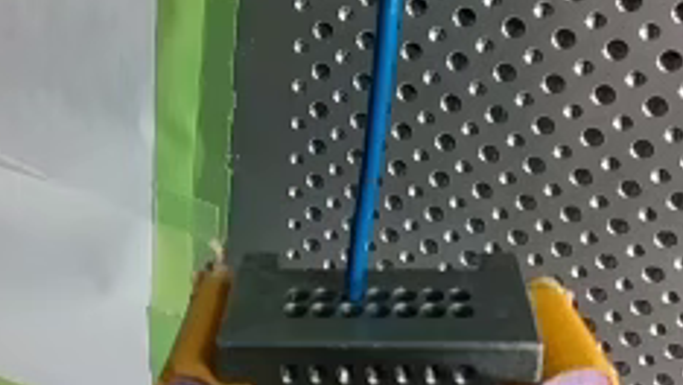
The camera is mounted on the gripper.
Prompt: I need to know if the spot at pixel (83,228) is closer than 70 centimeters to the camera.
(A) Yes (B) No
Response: A

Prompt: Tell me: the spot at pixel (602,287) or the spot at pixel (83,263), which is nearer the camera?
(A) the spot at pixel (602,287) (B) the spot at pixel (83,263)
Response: A

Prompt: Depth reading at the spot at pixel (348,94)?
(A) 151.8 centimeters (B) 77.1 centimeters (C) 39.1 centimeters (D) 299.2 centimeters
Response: C

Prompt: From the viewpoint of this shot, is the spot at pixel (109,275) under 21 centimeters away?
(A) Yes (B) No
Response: B

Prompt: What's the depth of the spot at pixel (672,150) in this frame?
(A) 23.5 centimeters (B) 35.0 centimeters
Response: B

